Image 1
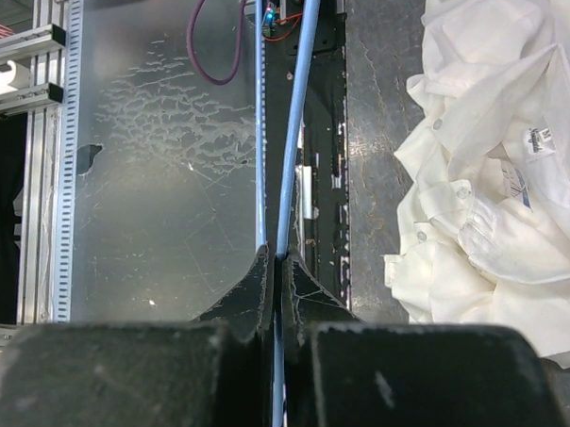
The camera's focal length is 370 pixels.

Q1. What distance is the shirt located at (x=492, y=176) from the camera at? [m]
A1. 0.354 m

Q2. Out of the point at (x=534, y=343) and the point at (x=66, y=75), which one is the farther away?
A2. the point at (x=66, y=75)

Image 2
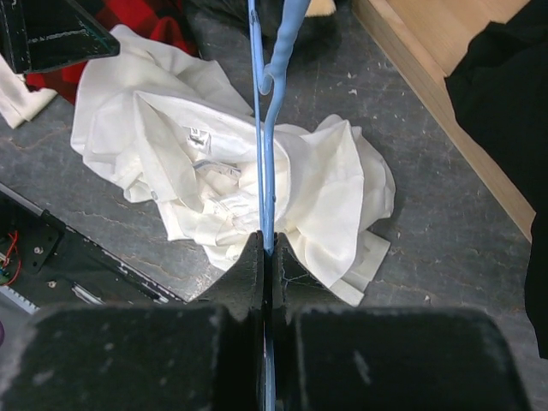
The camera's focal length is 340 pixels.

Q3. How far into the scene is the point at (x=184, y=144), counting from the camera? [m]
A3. 0.353 m

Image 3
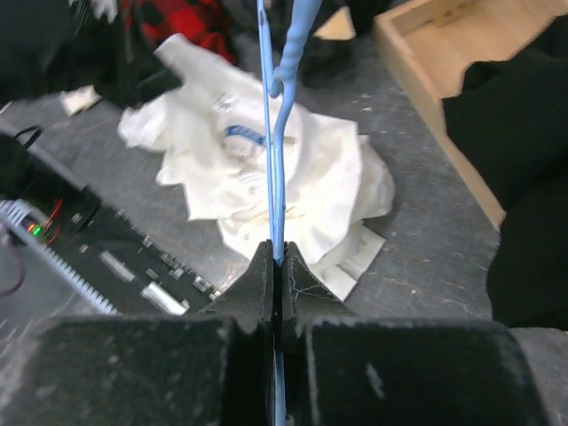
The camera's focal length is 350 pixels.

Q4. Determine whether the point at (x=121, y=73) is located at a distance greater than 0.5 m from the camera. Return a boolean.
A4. false

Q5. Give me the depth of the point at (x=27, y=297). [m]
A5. 0.537 m

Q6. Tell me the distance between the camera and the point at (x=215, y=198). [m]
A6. 0.449 m

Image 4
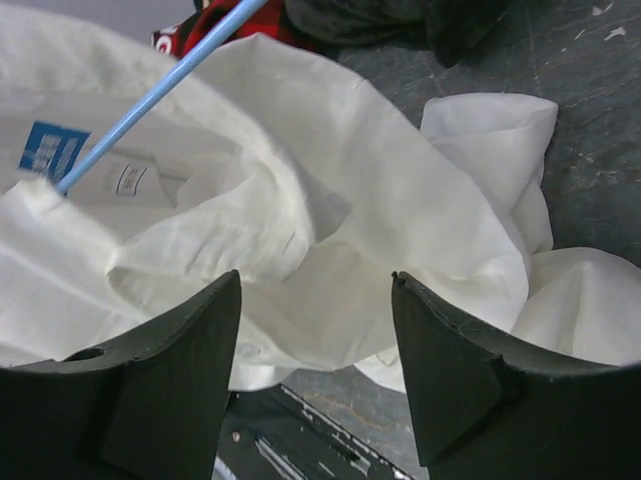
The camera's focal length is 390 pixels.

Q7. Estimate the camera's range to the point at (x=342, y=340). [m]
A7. 0.232 m

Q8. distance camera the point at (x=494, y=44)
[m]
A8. 0.327 m

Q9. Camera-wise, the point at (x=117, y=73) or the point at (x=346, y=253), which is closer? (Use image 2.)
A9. the point at (x=346, y=253)

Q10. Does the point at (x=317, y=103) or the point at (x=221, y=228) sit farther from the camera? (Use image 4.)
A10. the point at (x=317, y=103)

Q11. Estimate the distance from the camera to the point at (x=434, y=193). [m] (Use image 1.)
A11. 0.363 m

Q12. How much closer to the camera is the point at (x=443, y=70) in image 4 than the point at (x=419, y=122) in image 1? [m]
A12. 0.096 m

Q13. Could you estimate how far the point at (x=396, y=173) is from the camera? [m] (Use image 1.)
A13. 0.456 m

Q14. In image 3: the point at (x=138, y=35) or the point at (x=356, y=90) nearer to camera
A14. the point at (x=138, y=35)

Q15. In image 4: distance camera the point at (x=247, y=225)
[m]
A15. 0.161 m

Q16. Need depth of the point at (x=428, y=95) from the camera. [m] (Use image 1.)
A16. 0.434 m

